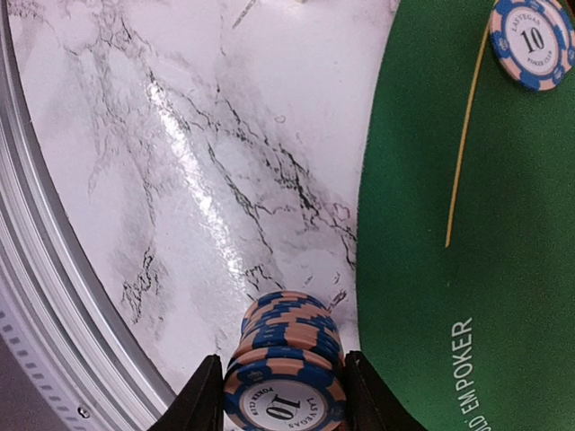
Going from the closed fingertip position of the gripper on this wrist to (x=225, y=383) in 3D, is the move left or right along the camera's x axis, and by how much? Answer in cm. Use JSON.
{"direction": "left", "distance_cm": 1.8}

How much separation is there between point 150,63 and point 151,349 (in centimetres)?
13.2

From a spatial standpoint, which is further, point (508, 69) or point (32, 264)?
point (32, 264)

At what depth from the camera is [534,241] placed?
0.106 m

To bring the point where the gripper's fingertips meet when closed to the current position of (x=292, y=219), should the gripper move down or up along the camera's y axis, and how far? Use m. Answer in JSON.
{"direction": "up", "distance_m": 0.049}

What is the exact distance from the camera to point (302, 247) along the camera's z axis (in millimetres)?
117

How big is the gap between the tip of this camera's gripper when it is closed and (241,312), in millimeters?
38

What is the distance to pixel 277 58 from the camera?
10.4cm

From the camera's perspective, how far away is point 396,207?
109mm

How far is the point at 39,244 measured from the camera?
5.17 inches

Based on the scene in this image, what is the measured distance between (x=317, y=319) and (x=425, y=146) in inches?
2.90

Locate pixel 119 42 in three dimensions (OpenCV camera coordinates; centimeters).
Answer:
(-6.9, -7.3, 10.6)

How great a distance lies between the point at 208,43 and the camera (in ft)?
0.342

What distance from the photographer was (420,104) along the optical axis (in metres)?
0.101

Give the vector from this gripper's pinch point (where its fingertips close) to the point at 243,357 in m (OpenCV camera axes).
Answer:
(-0.012, -0.009, -0.009)

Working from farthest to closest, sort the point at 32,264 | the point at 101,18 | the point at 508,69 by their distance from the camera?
the point at 32,264, the point at 101,18, the point at 508,69

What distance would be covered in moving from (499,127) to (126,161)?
6.01 inches

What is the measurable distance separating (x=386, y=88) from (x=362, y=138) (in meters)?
0.021

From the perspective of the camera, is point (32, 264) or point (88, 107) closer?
point (88, 107)

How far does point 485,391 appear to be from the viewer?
0.124m

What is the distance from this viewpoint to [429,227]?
0.109 meters

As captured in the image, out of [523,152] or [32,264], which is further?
[32,264]

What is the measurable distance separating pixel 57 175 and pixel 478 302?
20.2 centimetres

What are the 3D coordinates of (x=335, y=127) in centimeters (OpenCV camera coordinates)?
(2.0, -3.1, 10.7)

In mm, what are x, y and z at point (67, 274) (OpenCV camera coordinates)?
(-110, 32, 133)

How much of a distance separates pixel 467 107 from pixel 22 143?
20.7cm

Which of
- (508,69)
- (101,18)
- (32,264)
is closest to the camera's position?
(508,69)
